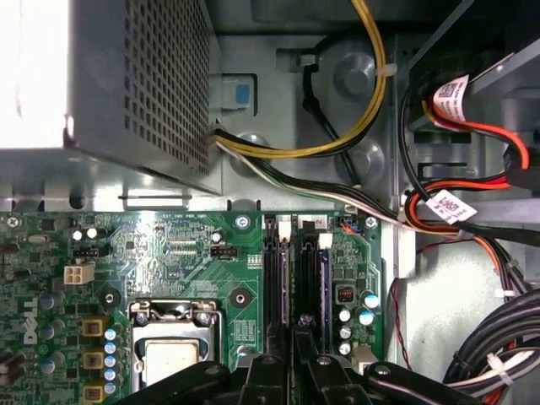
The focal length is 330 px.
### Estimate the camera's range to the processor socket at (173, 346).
18.5 centimeters.

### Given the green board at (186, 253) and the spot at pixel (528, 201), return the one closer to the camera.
The spot at pixel (528, 201).

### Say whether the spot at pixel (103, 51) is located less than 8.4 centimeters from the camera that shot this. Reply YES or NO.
YES.

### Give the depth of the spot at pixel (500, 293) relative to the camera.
15.1 centimeters.

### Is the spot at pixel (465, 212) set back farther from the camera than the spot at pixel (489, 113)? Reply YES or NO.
NO.

